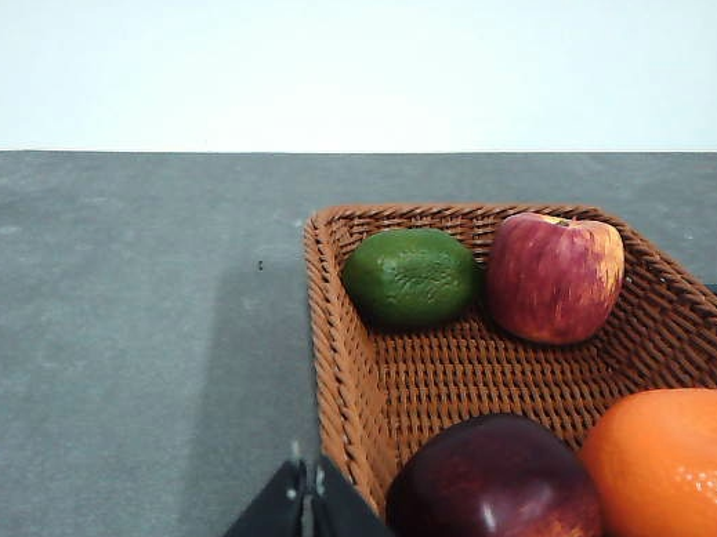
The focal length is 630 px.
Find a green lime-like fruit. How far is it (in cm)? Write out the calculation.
Position in the image: (408, 278)
Edge pixels: (409, 230), (414, 329)
Apparent size = √((414 − 409)² + (329 − 230)²) = 99 px
Actual size ≈ 5.7 cm
Depth = focal length × actual size ÷ apparent size = 630 × 5.7 ÷ 99 = 36.3 cm
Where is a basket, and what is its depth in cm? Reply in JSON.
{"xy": [393, 389], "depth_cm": 32.6}
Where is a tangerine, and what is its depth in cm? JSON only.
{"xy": [659, 454], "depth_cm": 21.2}
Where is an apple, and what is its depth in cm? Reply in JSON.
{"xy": [493, 503], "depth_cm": 19.2}
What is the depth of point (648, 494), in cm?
20.7
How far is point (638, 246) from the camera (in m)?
0.36
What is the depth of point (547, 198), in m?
0.61
